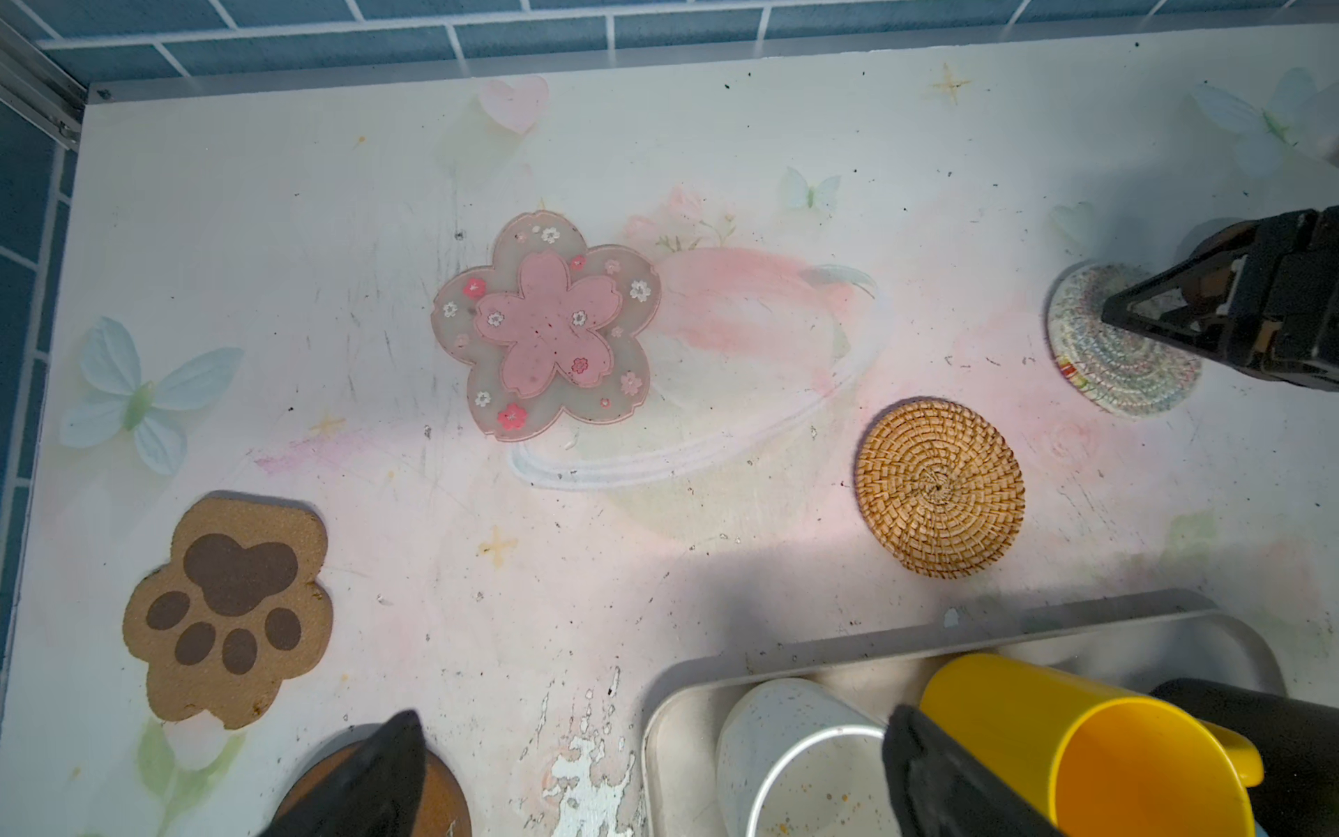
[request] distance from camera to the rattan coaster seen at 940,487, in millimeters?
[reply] 303 mm
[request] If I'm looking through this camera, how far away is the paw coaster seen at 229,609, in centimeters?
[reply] 28.0 cm
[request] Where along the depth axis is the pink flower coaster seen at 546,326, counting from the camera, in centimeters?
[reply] 31.8 cm
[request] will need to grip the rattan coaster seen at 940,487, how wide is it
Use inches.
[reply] 4.3 in
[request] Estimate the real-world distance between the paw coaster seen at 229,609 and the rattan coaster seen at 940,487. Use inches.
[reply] 17.5 in
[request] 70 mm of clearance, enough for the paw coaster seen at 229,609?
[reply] no
